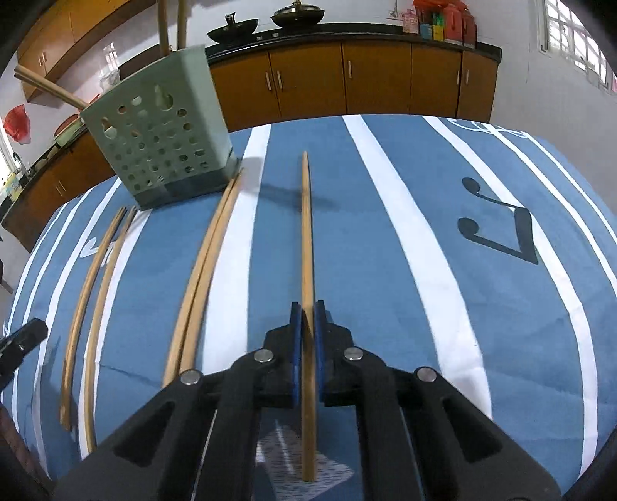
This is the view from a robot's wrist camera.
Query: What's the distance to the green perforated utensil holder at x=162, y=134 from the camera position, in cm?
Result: 16.1cm
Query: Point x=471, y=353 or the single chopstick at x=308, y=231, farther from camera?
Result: the single chopstick at x=308, y=231
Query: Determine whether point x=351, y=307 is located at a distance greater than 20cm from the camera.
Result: no
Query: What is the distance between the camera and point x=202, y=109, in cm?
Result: 15.4cm
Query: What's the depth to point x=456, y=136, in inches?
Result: 10.1in
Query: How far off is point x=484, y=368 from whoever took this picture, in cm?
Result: 9.2cm
